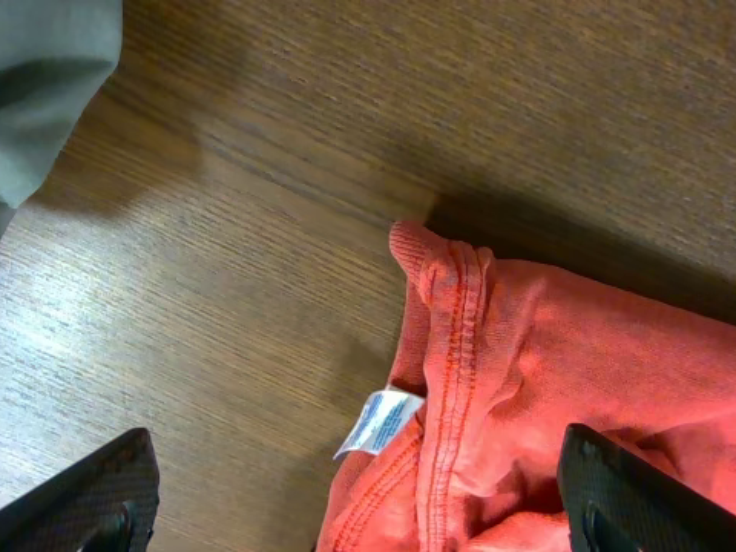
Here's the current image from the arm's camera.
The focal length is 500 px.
1. what depth is the point at column 226, row 336 at
Round it.
Around 8 in.
2. Tell me if the point at column 542, row 69 is nearer to the camera than 15 in.
Yep.
3. From where this photo was taken, how far away is the white label at column 379, row 422? Round it.
Around 7 in.
4. What's the distance from my viewpoint to the point at column 293, row 193? Round it.
Around 7 in.
5. In three-dimensional space, how far apart are the point at column 226, row 336 and the point at column 538, row 503? Round it.
Around 5 in.
6. At what distance from the camera does the point at column 377, row 170 appear? Round it.
Around 7 in.
7. Is distance camera to the point at column 538, row 503 smaller than 20 in?
Yep.
8. How far off is the point at column 264, row 132 from whoever took this picture? Round it.
Around 7 in.
